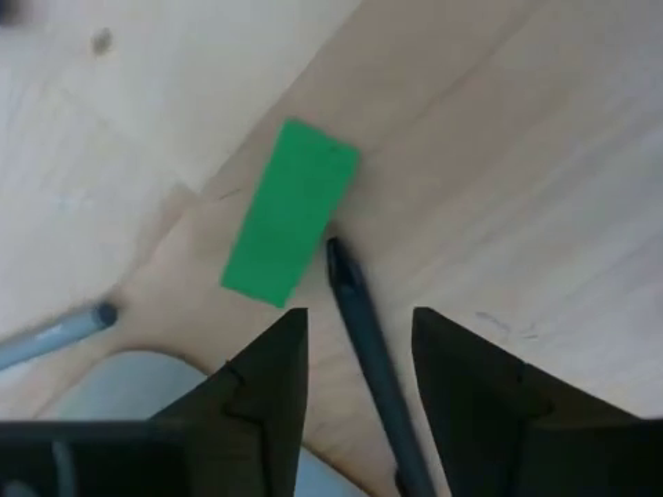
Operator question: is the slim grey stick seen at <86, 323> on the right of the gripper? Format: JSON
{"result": false}
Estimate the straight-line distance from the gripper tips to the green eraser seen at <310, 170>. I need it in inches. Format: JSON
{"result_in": 1.6}
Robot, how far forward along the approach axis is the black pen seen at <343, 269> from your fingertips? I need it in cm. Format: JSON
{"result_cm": 1.5}
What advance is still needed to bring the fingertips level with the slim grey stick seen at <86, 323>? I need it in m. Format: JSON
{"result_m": 0.022}
